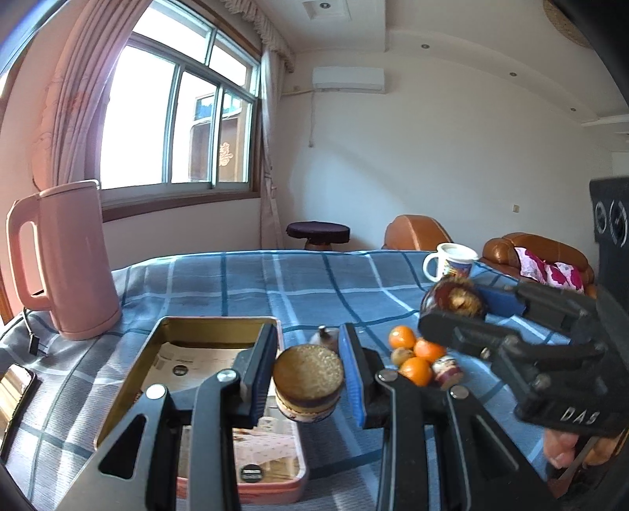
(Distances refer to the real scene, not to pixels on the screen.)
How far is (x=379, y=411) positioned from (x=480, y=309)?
86 mm

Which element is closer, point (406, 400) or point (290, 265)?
point (406, 400)

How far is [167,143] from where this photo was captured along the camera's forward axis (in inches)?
45.20

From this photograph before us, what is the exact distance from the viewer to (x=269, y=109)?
1.958m

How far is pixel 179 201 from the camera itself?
130.5 cm

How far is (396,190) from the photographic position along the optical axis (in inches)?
91.96

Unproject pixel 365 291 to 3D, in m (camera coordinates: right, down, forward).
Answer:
(0.114, 0.044, 0.461)

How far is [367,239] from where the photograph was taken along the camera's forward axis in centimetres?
258.5

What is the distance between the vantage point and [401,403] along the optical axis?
0.206ft

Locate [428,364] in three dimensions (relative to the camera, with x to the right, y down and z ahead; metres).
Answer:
(0.133, 0.105, 0.225)

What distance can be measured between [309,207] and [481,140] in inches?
87.39

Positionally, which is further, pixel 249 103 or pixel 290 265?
pixel 249 103

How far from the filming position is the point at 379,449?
153mm

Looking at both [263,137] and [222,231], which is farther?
[263,137]

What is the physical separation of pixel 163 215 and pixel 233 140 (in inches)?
46.73

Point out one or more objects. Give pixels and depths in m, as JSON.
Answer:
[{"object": "open tin", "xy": [205, 354], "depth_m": 0.262}]

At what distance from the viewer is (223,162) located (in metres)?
1.879

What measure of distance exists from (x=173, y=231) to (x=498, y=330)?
1.549 metres
